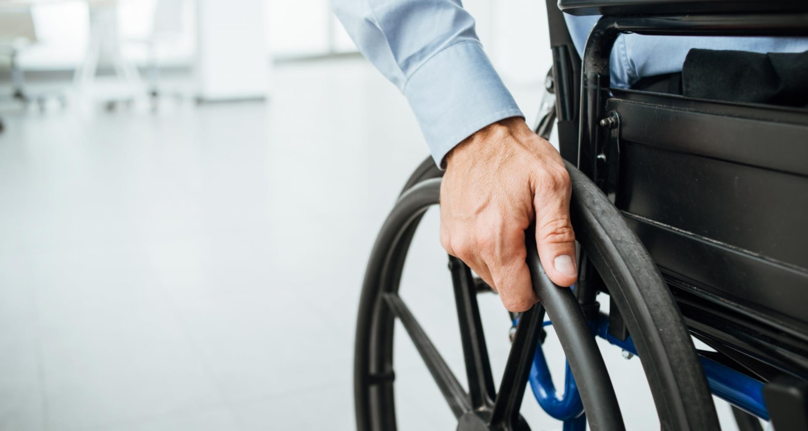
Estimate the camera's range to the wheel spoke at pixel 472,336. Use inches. Its depth is about 43.8 inches.
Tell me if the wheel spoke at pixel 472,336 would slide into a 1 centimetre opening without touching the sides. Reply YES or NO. NO
